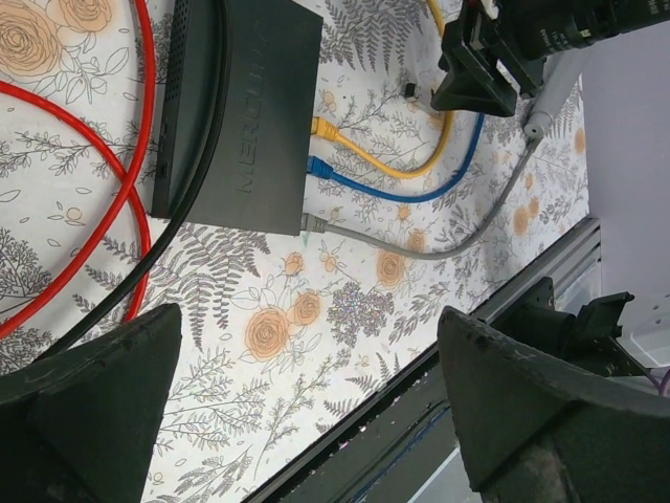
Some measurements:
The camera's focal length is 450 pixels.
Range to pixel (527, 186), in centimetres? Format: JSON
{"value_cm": 60.9}
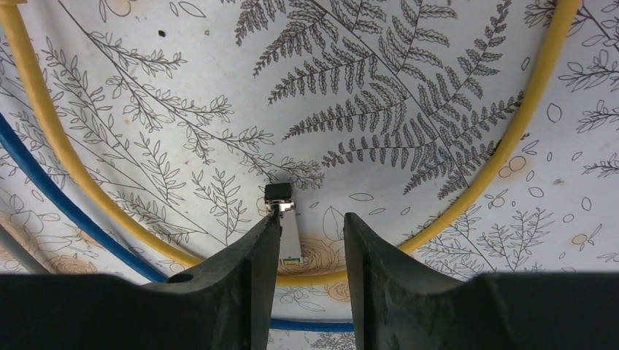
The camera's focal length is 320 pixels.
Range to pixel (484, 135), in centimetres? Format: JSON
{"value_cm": 14.2}
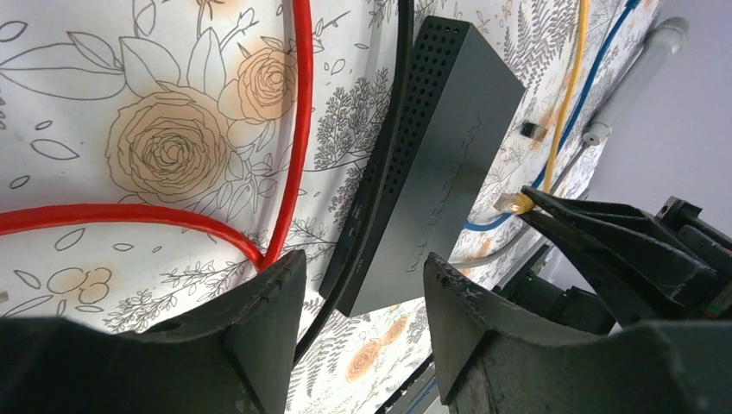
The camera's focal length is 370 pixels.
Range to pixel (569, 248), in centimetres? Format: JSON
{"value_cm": 23.9}
